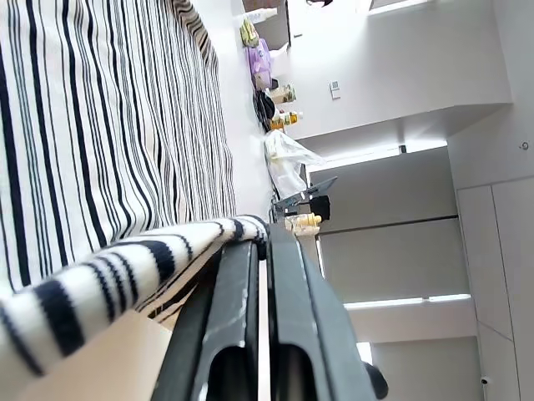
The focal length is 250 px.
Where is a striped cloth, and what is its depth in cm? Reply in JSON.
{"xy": [47, 321], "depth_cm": 5.8}
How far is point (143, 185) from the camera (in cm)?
18.5
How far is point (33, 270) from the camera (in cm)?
11.1
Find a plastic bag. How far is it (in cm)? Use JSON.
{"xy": [286, 154], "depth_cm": 93.6}
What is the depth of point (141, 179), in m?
0.185
